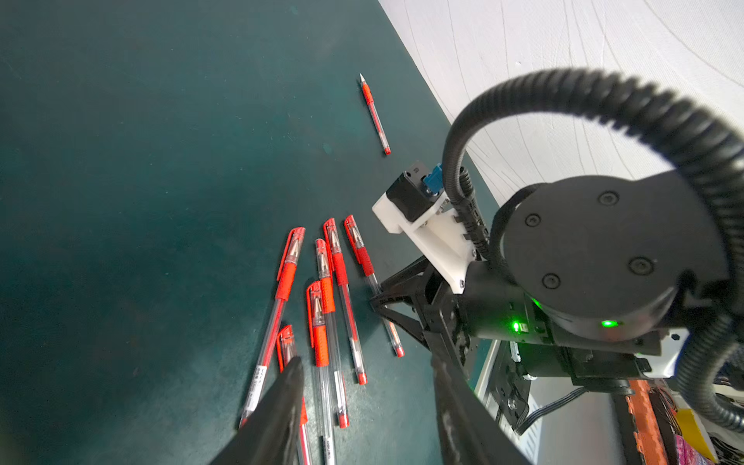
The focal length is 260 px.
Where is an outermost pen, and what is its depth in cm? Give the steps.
Location: (365, 88)
Opposite edges: (360, 73), (389, 154)
Span in the image = sqrt((389 - 360)^2 + (154 - 73)^2) = 86 px
Real span ≈ 13.6 cm
Distance from the camera = focal length * real span / span in the image = 260 * 13.6 / 86 = 41.1 cm
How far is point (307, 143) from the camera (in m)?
0.294
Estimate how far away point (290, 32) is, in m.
0.346
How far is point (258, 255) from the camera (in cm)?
21.5
